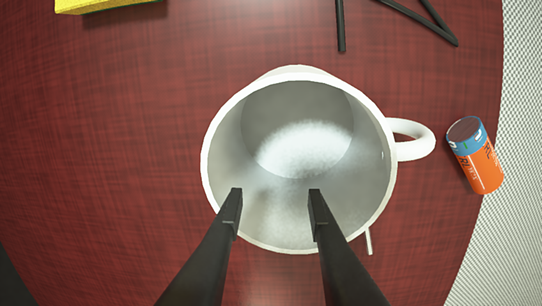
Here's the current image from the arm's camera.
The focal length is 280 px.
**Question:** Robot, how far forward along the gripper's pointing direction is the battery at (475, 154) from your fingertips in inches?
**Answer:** 2.0 inches.

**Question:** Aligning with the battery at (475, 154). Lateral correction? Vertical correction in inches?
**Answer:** 6.0 inches right / 0.0 inches up.

